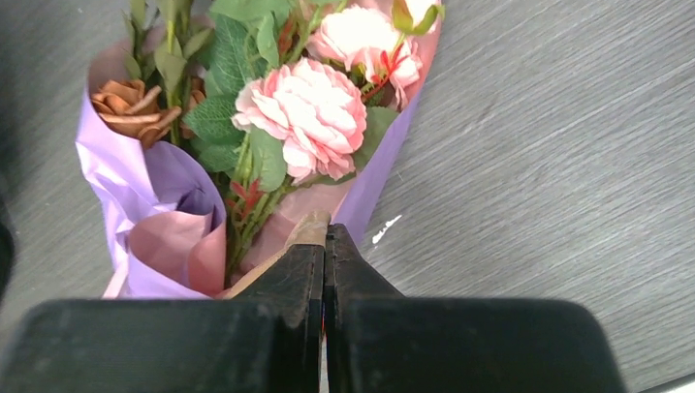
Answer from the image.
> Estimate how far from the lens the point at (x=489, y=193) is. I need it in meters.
Its depth is about 0.267 meters.
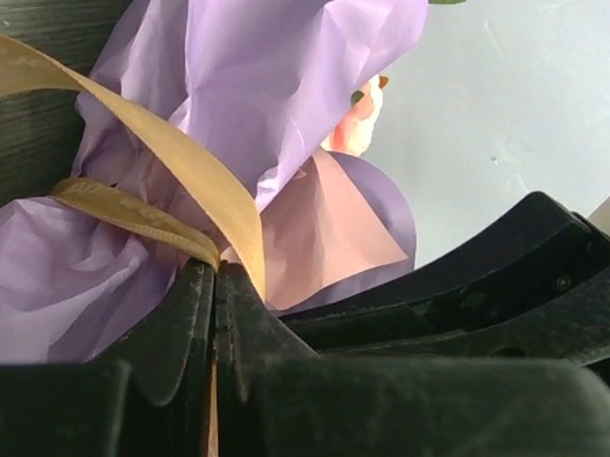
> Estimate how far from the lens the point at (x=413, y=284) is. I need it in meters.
Its depth is about 0.197 meters.
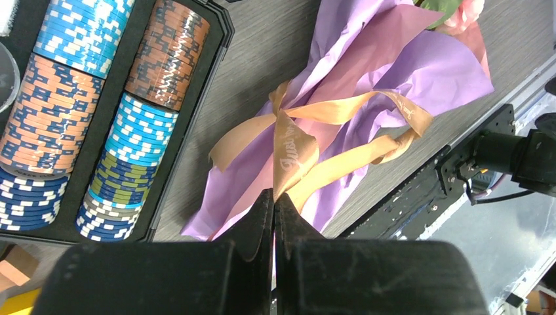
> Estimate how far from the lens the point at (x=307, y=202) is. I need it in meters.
Its depth is about 0.309 meters.
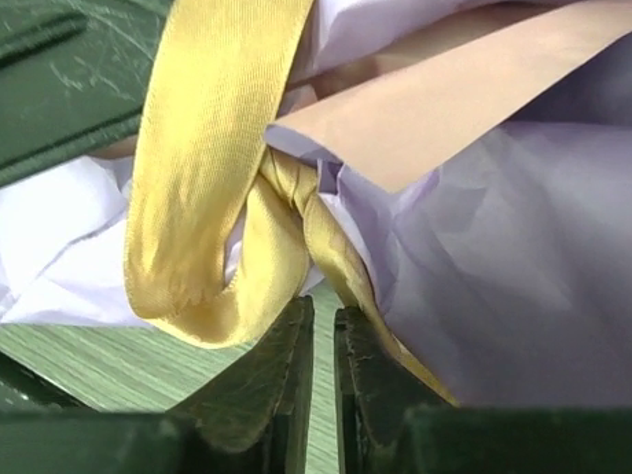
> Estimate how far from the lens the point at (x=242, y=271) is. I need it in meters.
Its depth is about 0.142 meters.
